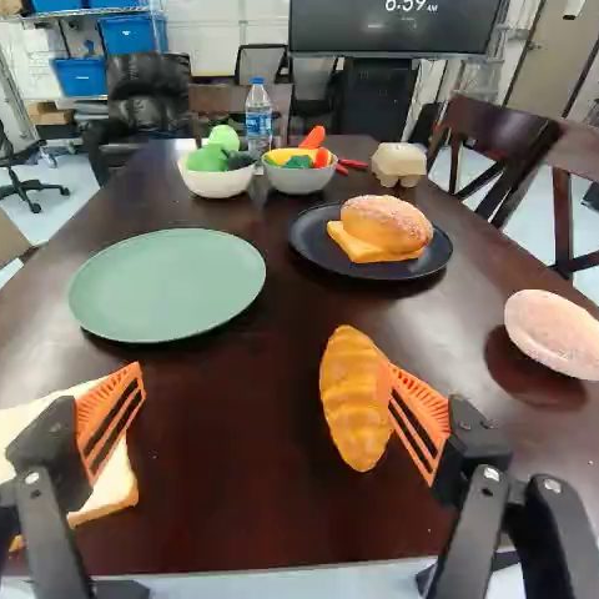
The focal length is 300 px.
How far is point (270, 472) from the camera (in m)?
0.22
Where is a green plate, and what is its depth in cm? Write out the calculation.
Pixel: (171, 283)
Edge pixels: (70, 307), (263, 264)
Span in pixels = sqrt((263 - 70)**2 + (307 - 264)**2) = 198 px
Physical span ~ 24.3 cm
Distance = focal length * physical span / span in pixels = 300 * 24.3 / 198 = 36.8 cm
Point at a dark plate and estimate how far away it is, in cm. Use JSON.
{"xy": [311, 240], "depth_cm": 48.0}
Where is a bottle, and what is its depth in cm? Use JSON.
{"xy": [257, 102], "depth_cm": 60.4}
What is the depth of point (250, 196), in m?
0.63
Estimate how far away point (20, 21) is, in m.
2.37
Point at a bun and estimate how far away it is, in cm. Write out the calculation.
Pixel: (382, 221)
Edge pixels: (345, 204), (429, 241)
Span in pixels = sqrt((429 - 345)**2 + (241 - 204)**2) = 92 px
Physical span ~ 12.8 cm
Distance = focal length * physical span / span in pixels = 300 * 12.8 / 92 = 41.7 cm
